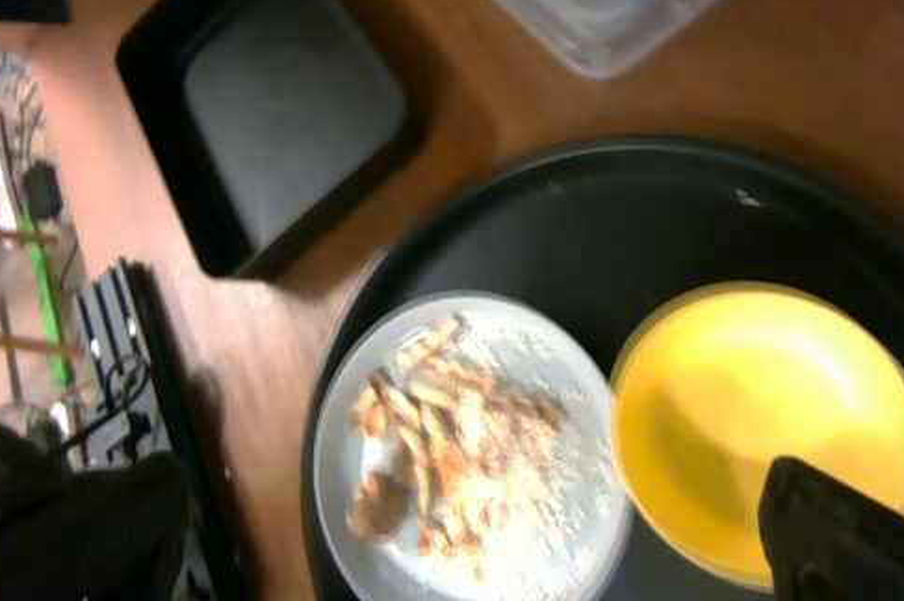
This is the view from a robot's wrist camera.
> Splitting the image down the middle and listing items per half, on which half's list, right or left, does the large round black tray near (615,223) appear?
right
> Would you need to subtract from the yellow bowl near (756,379)'s x-coordinate to reach the centre's x?
yes
> Which half of the photo would you search to find the yellow bowl near (756,379), right or left?
right
